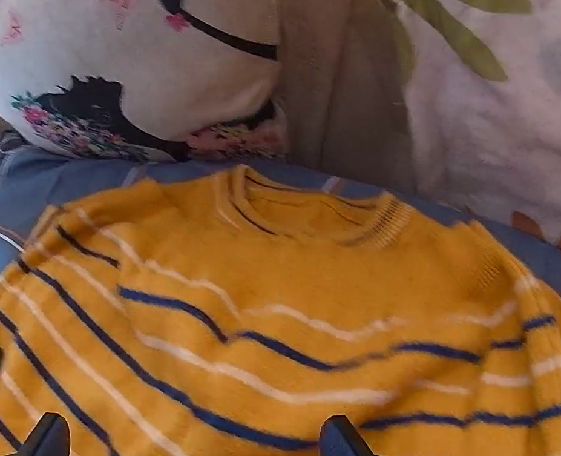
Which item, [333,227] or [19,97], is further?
[19,97]

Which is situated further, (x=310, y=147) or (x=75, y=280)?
(x=310, y=147)

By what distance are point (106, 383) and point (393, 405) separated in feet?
0.454

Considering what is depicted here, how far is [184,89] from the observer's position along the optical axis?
10.48 inches

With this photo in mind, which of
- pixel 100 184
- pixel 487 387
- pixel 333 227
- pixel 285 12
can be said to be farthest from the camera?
pixel 100 184

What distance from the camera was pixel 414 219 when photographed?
0.221 metres

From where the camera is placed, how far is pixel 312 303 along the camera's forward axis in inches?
7.45

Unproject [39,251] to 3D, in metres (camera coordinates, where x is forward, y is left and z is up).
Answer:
(0.230, 0.172, -0.010)

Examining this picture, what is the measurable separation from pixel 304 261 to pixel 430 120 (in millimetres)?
156

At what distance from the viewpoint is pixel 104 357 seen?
6.66 inches

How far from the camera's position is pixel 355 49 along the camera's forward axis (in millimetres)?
286

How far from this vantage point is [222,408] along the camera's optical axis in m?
0.139

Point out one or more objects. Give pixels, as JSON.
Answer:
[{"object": "white leaf-patterned pillow", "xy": [534, 81]}]

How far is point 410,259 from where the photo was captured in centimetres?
20.2

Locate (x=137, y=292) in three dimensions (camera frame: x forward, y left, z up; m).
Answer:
(0.195, 0.079, -0.035)

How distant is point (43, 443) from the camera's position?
0.069 meters

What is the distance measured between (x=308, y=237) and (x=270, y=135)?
0.138 meters

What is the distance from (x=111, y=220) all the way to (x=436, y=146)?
0.256 m
